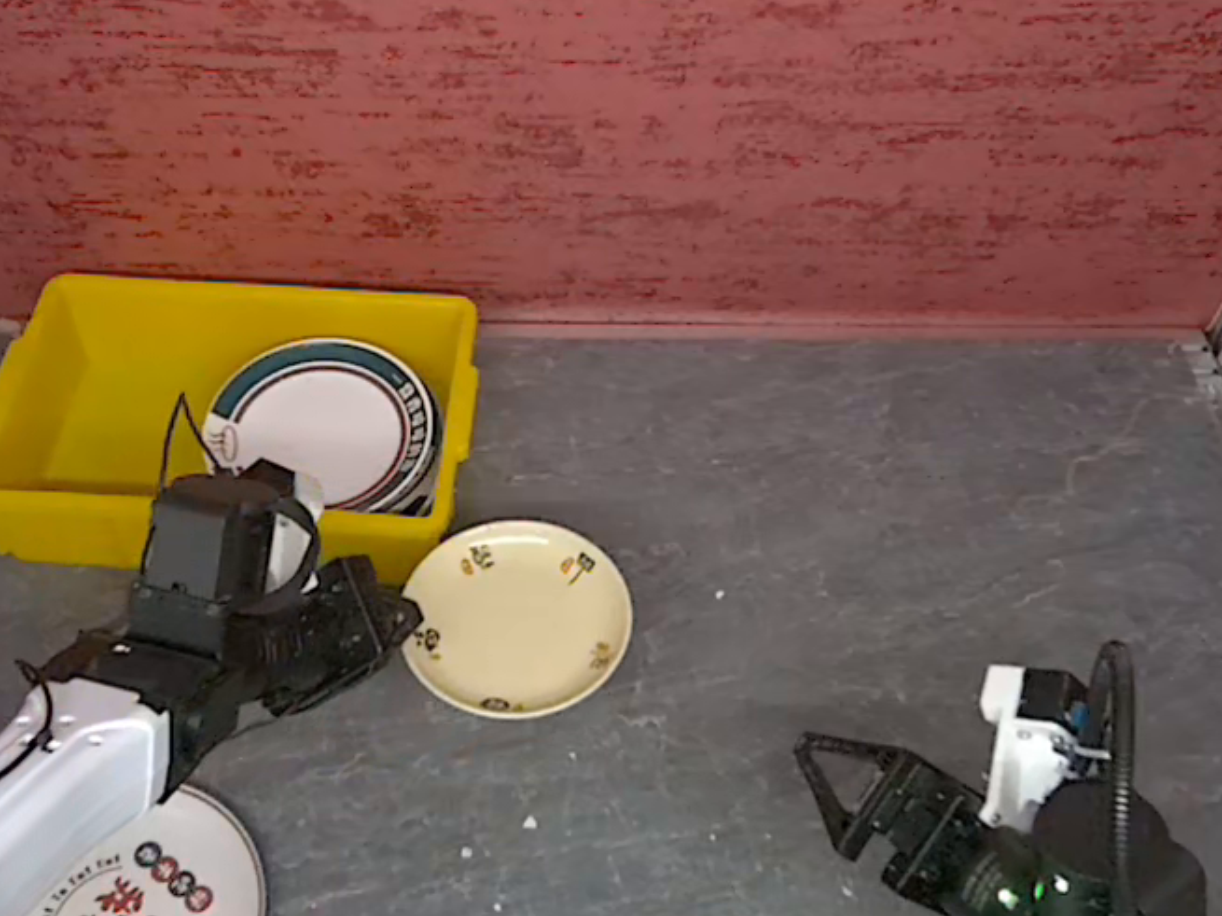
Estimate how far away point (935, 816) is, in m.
0.703
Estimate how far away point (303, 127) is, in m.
1.106
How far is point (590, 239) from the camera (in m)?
1.198
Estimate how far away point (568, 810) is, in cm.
95.0
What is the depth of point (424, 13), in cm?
102.8
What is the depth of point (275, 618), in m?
0.759
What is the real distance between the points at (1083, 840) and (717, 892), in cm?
33.8
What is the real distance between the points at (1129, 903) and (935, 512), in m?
0.575
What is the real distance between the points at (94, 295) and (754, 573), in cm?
60.7
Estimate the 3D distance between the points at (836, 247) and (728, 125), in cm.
17.3
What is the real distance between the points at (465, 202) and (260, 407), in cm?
25.2
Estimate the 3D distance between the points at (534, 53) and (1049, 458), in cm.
55.7
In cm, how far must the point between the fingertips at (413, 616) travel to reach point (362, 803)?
15.6
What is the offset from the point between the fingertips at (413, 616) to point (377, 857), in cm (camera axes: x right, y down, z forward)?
-2.7, 16.8, 3.2
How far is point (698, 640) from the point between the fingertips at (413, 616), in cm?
25.5
